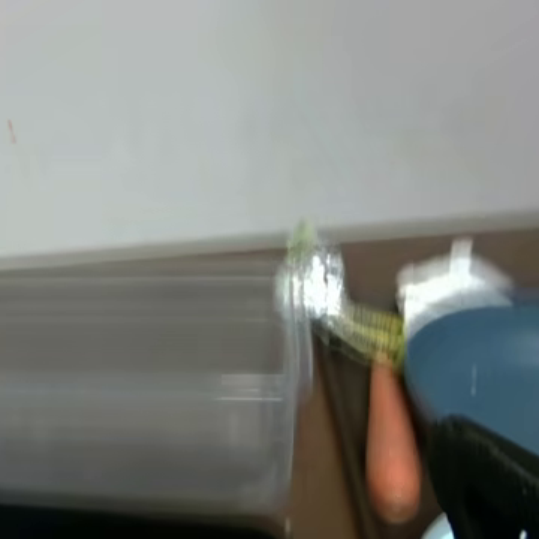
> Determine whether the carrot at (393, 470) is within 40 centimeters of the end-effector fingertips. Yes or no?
Yes.
